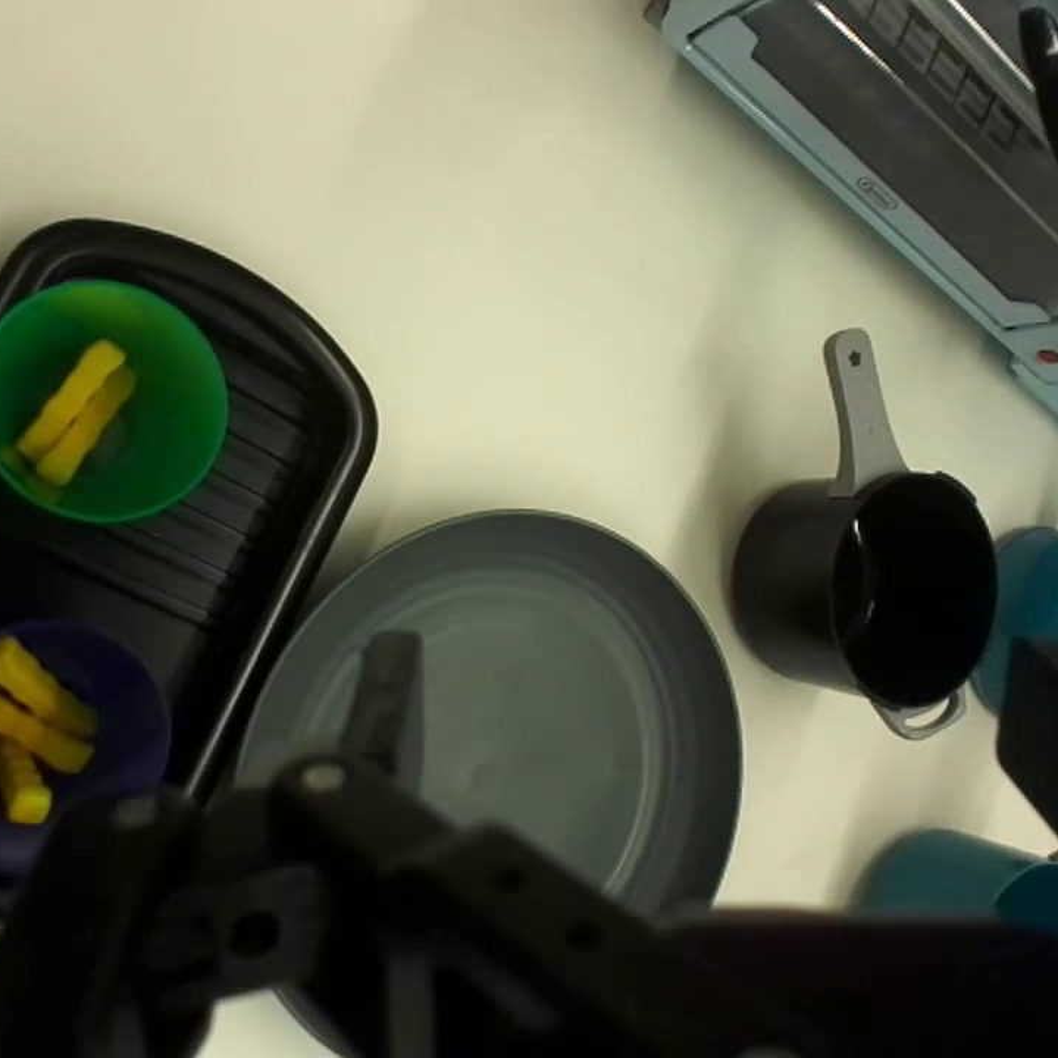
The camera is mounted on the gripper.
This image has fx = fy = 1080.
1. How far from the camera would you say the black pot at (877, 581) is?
58.4 centimeters
